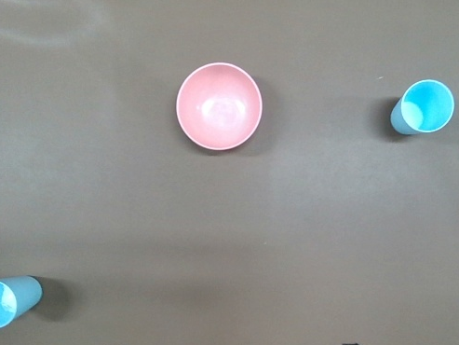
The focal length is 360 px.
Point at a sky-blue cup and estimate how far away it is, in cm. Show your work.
Location: (425, 108)
Opposite edges: (405, 92), (440, 127)
Span in pixels = sqrt((440 - 405)^2 + (127 - 92)^2) = 49 px
Physical span ≈ 7.9 cm
Distance = focal length * physical span / span in pixels = 360 * 7.9 / 49 = 58.0 cm
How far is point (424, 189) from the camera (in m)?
0.604
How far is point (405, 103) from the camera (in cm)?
58.9
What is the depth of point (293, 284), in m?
0.622
